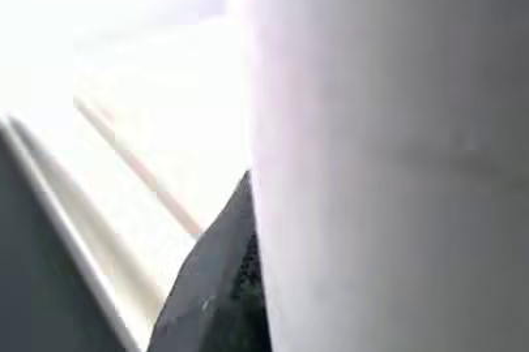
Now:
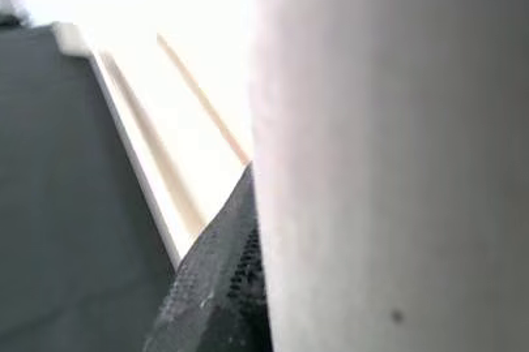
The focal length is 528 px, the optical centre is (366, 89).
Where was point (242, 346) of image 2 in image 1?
on the gripper
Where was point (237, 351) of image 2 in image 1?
on the gripper
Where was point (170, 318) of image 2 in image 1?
on the gripper
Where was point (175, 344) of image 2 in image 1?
on the gripper
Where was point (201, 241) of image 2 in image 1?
on the gripper
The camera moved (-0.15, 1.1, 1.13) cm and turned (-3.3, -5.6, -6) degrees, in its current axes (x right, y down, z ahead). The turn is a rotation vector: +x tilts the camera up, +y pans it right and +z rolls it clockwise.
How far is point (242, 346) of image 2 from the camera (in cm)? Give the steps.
In image 1: it moves with the camera, so can't triangulate
Depth: about 6.4 cm
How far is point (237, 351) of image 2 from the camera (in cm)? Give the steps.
In image 1: it moves with the camera, so can't triangulate
Depth: about 6.4 cm
